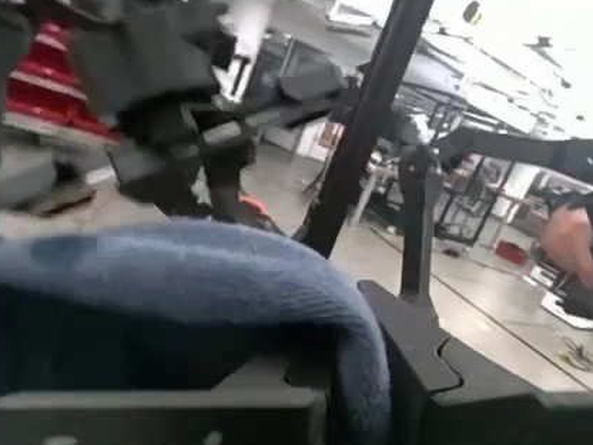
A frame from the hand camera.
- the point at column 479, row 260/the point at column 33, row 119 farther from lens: the point at column 479, row 260
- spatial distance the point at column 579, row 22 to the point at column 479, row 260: 287 centimetres
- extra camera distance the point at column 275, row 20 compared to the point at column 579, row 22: 113 centimetres
